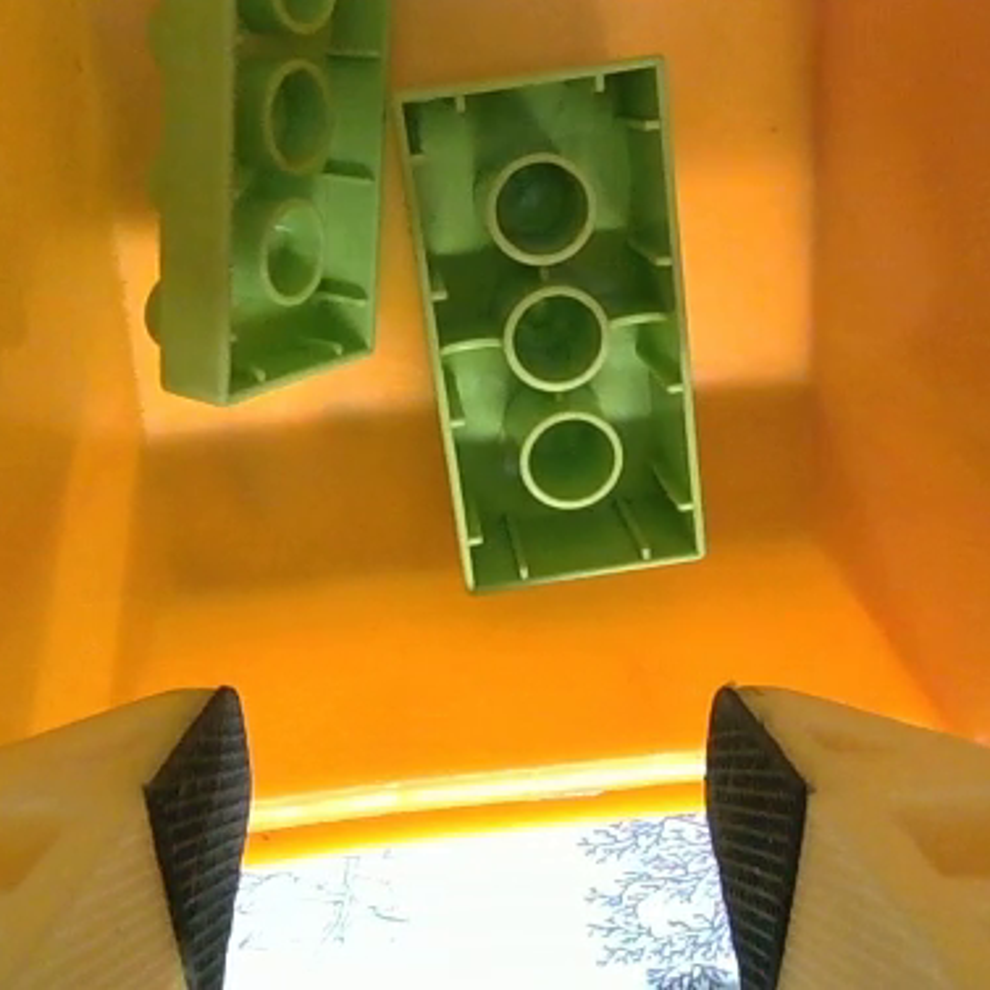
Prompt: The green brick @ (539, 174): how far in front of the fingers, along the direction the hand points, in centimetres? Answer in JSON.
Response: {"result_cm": 5.0}

